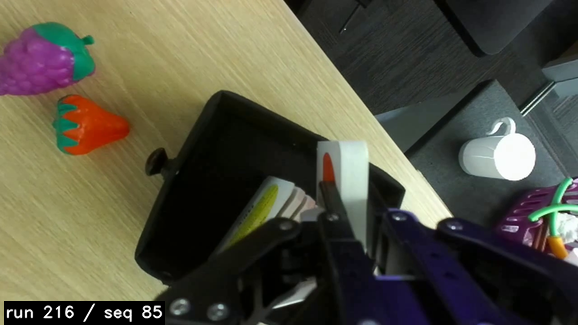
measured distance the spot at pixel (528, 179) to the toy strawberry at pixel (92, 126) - 72.1 cm
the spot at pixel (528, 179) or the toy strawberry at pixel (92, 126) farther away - the spot at pixel (528, 179)
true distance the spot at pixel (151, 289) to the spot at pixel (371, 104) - 106.2 cm
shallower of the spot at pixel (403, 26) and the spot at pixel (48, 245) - the spot at pixel (48, 245)
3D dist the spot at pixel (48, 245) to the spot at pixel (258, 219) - 18.1 cm
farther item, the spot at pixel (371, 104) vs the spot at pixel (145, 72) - the spot at pixel (371, 104)
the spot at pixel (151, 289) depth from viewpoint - 29.2 cm
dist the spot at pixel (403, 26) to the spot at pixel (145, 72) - 116.7 cm
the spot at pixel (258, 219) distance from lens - 24.0 cm
